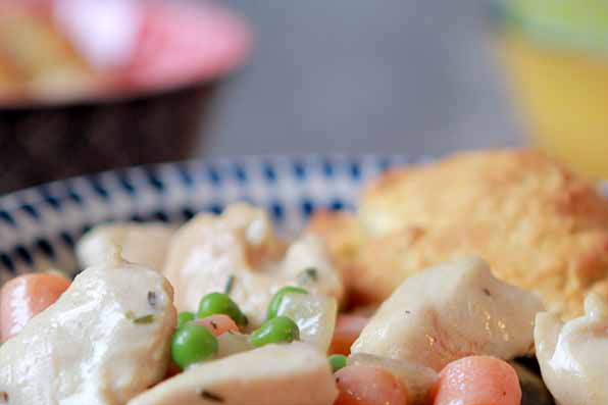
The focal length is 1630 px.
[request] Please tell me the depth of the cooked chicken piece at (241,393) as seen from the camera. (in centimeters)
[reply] Approximately 26.1 centimeters
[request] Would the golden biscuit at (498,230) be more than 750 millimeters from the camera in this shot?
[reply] Nope
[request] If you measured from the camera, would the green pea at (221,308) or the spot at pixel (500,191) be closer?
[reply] The green pea at (221,308)
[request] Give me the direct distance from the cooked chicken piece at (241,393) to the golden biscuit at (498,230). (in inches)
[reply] Approximately 4.3 inches
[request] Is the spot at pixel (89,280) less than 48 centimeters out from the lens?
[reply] Yep
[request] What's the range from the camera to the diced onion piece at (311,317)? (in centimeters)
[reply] Approximately 30.3 centimeters
